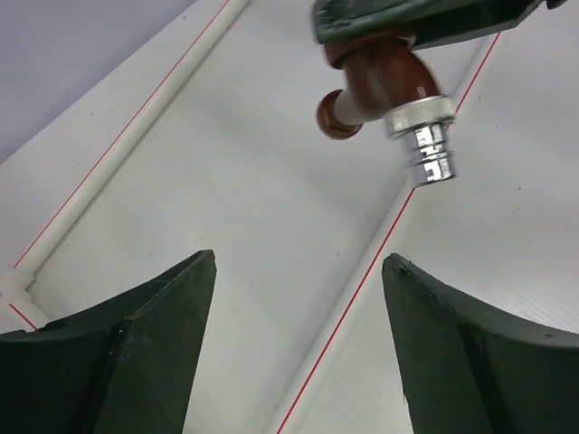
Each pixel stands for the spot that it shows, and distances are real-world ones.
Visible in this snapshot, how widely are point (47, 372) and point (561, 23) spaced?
587 millimetres

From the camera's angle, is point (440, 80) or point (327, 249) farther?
point (440, 80)

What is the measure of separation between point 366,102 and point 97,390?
12.8 cm

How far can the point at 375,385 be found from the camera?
331 millimetres

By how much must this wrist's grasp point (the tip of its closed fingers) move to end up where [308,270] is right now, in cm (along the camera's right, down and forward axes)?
(1.4, 3.9, 23.6)

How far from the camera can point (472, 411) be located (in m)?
0.072

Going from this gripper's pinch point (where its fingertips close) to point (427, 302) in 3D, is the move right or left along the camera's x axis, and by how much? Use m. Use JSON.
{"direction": "right", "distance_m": 0.035}

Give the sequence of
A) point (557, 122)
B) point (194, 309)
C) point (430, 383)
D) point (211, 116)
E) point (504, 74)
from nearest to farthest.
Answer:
point (430, 383)
point (194, 309)
point (557, 122)
point (504, 74)
point (211, 116)

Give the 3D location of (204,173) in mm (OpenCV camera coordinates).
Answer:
(-117, -58, 463)

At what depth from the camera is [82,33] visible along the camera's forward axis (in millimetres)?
524

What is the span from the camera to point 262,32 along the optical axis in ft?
1.759

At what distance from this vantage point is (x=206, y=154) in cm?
47.4

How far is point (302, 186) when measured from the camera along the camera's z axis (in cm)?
42.5

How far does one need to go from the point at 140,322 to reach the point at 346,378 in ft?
0.980

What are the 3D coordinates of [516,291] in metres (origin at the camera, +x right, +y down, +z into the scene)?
(0.212, 0.071, 0.334)

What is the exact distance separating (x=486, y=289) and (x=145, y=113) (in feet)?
1.623

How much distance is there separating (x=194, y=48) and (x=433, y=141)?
0.529 metres

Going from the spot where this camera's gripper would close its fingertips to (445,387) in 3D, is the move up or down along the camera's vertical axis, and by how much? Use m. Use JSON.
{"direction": "down", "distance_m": 0.022}

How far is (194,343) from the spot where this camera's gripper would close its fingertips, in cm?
5.1

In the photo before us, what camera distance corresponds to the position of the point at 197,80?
1.733ft

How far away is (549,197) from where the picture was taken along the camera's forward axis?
0.359 m

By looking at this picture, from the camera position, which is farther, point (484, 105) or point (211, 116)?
point (211, 116)

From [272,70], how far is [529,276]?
40.7 cm

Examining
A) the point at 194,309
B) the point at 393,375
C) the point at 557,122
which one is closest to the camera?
the point at 194,309

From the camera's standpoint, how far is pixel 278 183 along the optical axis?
0.433 metres

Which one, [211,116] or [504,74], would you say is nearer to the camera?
[504,74]

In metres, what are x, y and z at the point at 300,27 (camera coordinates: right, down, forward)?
(0.010, -0.283, 0.522)
